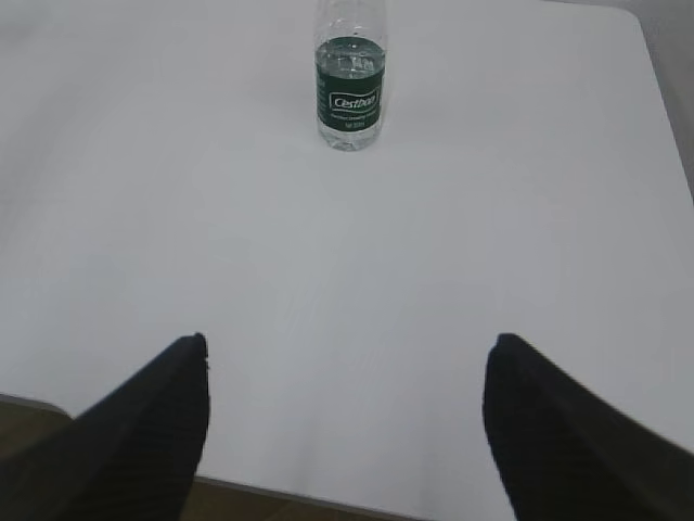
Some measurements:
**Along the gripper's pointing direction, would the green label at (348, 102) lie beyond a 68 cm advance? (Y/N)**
N

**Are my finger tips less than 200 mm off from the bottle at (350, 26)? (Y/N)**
N

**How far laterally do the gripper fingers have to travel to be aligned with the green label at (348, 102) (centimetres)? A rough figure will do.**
About 1 cm right.

